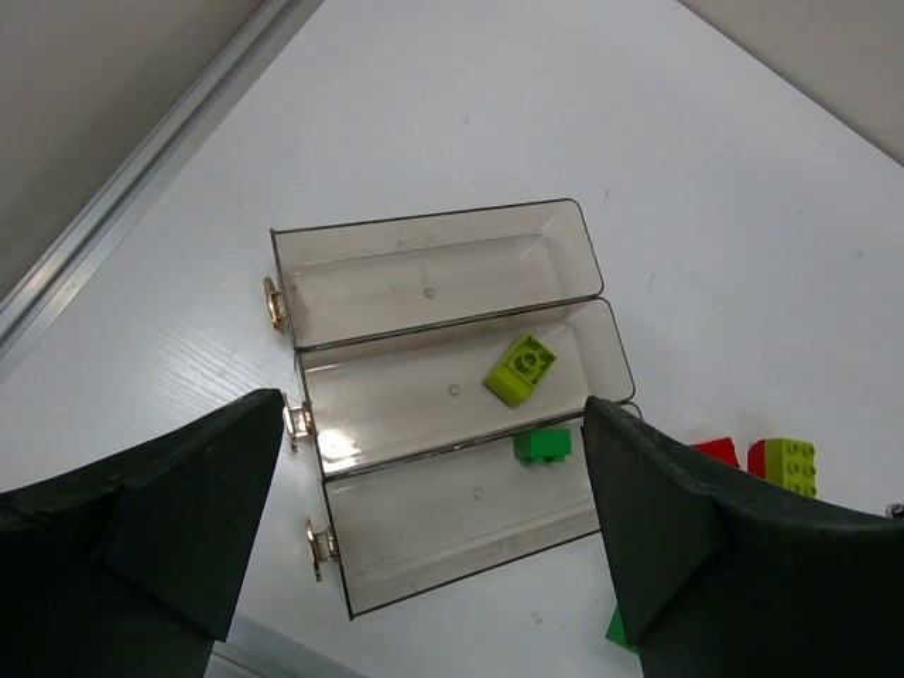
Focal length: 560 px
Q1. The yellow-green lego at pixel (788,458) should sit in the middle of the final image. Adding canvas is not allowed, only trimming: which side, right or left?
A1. left

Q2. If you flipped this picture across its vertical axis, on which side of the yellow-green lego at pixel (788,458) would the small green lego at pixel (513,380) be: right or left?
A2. right

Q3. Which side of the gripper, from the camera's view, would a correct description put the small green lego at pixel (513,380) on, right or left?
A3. right

